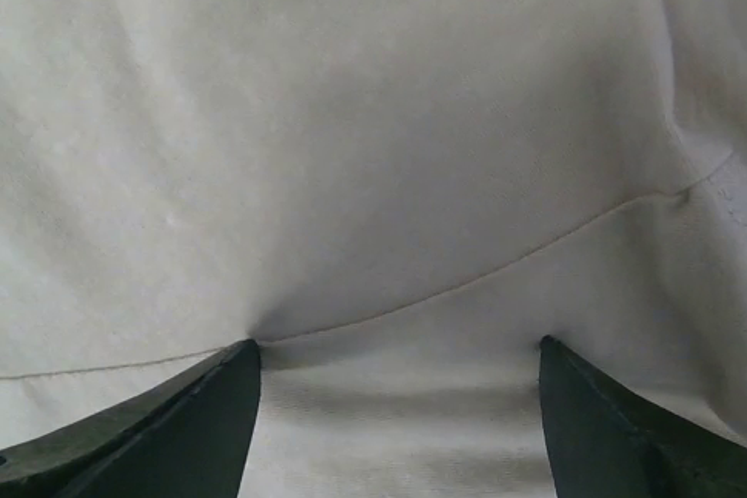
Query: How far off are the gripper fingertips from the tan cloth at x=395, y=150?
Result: The tan cloth lies roughly 0.05 m from the fingertips.
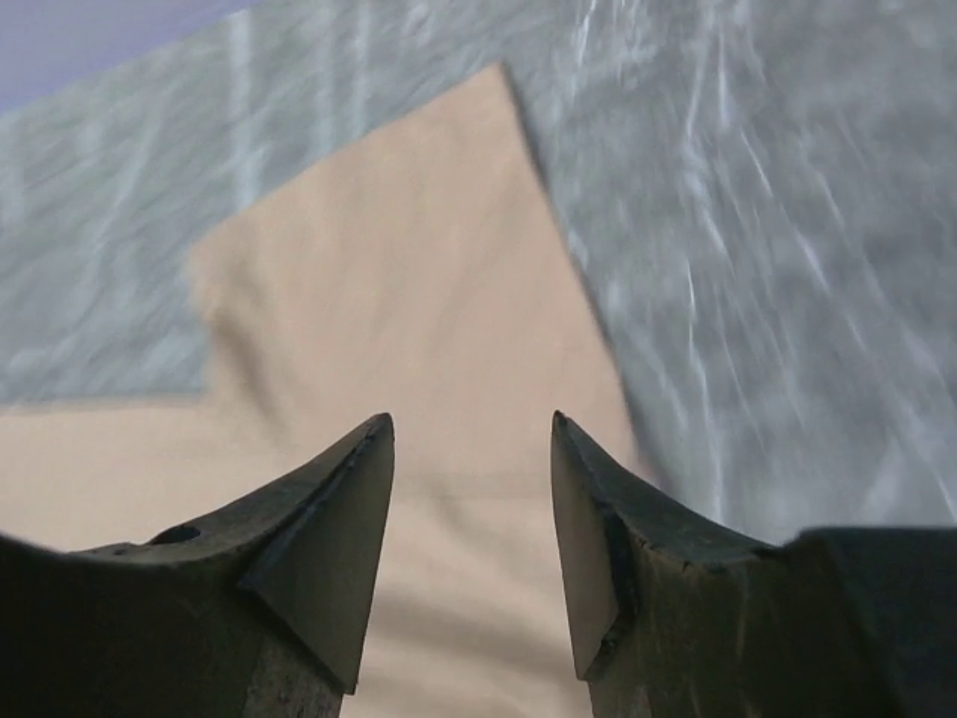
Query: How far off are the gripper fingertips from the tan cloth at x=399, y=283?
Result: The tan cloth lies roughly 0.14 m from the fingertips.
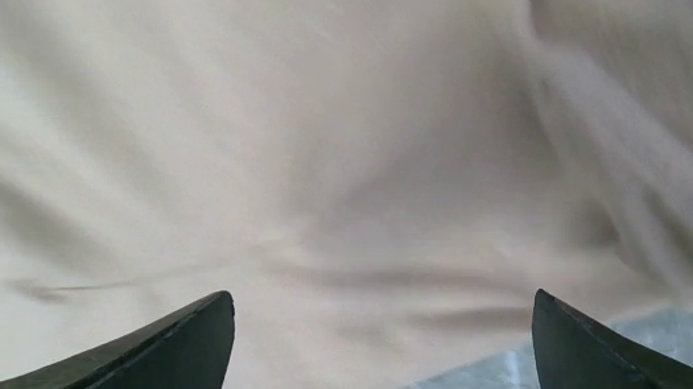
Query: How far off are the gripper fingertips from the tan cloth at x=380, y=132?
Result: The tan cloth lies roughly 0.06 m from the fingertips.
